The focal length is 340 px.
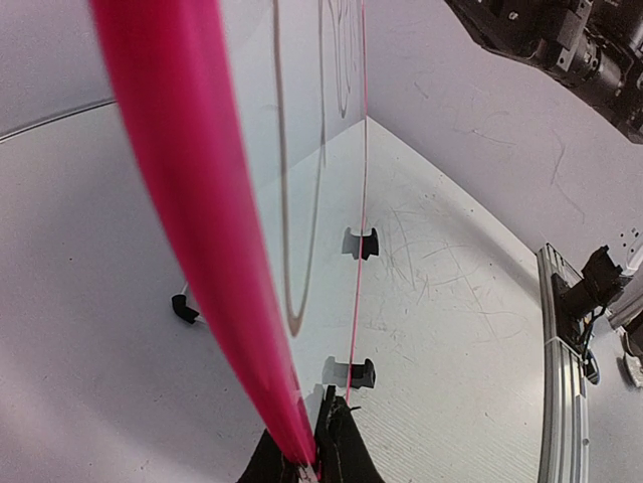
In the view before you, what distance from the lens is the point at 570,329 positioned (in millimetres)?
481

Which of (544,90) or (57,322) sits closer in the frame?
(57,322)

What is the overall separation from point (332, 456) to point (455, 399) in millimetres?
301

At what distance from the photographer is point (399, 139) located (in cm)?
71.1

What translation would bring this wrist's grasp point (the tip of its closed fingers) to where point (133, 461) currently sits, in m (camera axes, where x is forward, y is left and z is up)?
(0.068, 0.113, -0.089)

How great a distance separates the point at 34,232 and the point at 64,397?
14.5 cm

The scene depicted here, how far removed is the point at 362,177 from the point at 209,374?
407 mm

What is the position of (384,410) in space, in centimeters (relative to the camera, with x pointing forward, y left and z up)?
(26.6, -6.2, -15.1)

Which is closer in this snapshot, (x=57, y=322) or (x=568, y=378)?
(x=57, y=322)

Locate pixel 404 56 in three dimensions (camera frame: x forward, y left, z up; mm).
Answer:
(637, -192, 374)

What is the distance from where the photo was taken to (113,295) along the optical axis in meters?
0.23

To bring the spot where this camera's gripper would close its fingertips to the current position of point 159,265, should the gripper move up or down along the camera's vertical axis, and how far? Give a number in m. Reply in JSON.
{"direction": "up", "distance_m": 0.027}

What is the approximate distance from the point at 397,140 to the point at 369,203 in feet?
0.97

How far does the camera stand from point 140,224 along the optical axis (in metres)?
0.28

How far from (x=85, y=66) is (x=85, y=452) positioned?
0.43 m

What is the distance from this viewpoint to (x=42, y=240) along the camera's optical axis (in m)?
0.23

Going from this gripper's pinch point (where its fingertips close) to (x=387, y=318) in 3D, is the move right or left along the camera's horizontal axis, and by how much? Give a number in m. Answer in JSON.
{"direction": "right", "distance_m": 0.077}

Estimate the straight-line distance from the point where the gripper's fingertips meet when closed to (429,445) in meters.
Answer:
0.24

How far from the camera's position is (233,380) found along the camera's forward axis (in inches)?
9.09

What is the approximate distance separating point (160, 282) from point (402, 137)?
62.3cm

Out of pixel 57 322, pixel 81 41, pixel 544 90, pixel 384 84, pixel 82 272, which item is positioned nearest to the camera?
pixel 57 322

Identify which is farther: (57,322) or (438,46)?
(438,46)

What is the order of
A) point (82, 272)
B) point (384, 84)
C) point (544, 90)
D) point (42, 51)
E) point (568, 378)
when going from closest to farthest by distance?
1. point (82, 272)
2. point (42, 51)
3. point (568, 378)
4. point (544, 90)
5. point (384, 84)

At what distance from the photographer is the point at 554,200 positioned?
0.61m

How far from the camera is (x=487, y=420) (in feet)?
0.98

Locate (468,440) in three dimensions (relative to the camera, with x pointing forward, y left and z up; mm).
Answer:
(274, -154, -203)

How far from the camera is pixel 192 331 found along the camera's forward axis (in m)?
0.24
